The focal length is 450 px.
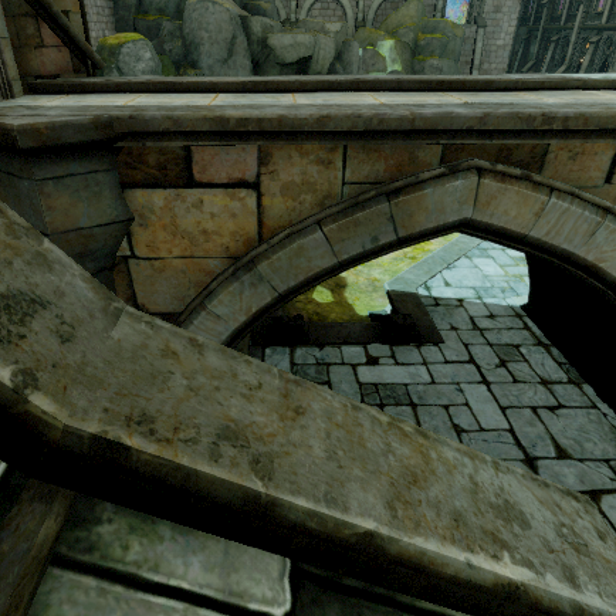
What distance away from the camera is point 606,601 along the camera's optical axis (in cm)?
171

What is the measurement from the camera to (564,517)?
78.1 inches

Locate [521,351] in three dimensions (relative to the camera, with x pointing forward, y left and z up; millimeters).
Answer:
(9650, -4264, -810)

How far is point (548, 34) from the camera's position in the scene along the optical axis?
37137mm

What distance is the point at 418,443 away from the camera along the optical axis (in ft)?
6.01

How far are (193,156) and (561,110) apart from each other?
3931mm

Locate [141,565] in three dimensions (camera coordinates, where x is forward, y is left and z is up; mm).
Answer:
(1159, 416, -629)

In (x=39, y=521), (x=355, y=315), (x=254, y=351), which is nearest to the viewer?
(x=39, y=521)

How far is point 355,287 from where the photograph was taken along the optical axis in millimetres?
13489

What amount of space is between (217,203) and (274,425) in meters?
4.09

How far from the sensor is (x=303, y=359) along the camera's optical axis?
30.0 feet

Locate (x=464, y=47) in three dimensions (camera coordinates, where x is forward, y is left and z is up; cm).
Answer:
(3325, -1167, 1961)

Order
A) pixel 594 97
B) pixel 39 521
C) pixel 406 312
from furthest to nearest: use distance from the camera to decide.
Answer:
pixel 406 312 > pixel 594 97 > pixel 39 521

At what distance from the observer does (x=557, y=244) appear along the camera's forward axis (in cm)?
557

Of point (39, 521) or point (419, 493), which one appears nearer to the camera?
point (39, 521)

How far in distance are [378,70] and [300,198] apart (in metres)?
28.9

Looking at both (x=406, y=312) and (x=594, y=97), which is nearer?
(x=594, y=97)

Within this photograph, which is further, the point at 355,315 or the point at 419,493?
the point at 355,315

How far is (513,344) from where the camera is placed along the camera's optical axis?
9844 mm

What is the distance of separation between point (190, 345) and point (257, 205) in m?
3.87

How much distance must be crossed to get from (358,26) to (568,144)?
32467 millimetres

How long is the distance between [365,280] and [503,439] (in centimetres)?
703

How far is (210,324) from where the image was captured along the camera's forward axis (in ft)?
19.3
